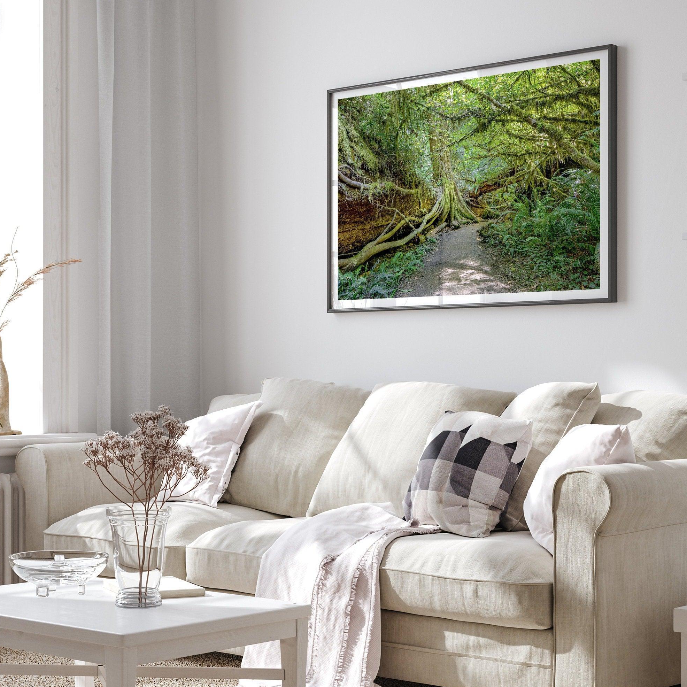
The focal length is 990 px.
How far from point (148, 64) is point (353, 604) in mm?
2761

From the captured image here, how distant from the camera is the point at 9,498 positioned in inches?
143

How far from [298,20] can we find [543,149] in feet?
4.51

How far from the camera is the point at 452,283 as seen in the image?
381cm

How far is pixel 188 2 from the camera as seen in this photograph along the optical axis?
4619mm

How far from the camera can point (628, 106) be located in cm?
342

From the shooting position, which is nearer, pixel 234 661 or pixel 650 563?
pixel 650 563

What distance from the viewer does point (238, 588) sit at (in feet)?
9.52

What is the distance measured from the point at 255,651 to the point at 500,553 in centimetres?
75

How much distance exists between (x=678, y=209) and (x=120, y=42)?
8.17 ft

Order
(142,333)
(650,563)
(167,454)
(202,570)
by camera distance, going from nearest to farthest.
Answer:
(167,454) → (650,563) → (202,570) → (142,333)

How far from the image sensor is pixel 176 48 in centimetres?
453

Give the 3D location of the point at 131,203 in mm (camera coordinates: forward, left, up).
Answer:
(4352, 932, 613)

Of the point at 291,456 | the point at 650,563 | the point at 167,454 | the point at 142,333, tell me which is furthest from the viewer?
the point at 142,333

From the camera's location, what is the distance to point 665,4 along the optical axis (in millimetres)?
3349

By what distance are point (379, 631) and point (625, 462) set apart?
791 millimetres

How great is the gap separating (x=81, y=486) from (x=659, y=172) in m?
2.29

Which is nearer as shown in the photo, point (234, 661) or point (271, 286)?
point (234, 661)

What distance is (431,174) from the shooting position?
12.7 feet

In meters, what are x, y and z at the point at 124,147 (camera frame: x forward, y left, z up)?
(4.35, 0.96, 0.86)

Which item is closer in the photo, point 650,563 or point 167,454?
point 167,454

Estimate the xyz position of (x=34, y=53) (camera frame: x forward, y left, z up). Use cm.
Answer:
(414, 129, 121)

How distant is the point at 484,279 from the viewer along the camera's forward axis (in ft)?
12.3
